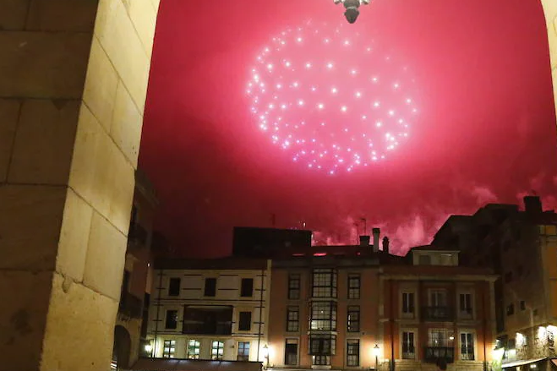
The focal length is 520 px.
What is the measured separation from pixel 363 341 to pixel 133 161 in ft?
112

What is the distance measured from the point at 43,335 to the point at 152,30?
2.31 meters

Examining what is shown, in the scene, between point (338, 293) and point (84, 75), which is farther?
point (338, 293)

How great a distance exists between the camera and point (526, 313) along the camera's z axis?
32.3m

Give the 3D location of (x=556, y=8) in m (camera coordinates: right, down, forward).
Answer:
(1.97, -1.22, 3.72)

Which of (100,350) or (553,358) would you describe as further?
(553,358)

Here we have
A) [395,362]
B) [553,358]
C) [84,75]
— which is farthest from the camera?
[395,362]

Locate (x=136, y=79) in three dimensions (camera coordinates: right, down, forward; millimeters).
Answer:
(-898, -650, 3562)

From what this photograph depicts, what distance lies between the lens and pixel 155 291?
37696 mm

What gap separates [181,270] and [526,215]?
2548 centimetres

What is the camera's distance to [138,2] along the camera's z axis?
3.59 meters

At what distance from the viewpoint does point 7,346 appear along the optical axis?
2.32 meters

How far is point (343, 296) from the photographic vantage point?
119 feet

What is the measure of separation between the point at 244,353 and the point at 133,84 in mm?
34520

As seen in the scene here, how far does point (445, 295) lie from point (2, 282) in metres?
36.7

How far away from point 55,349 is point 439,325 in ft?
118

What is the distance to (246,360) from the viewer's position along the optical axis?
35.3 metres

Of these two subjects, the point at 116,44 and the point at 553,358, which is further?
the point at 553,358

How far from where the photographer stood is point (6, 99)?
9.26 feet

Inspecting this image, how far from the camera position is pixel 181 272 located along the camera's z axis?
38201mm

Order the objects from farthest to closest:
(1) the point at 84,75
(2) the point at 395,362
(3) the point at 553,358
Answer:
(2) the point at 395,362, (3) the point at 553,358, (1) the point at 84,75

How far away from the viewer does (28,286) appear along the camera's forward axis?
2.40 meters

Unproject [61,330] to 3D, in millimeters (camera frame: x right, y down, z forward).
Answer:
(-1003, 692, 2434)
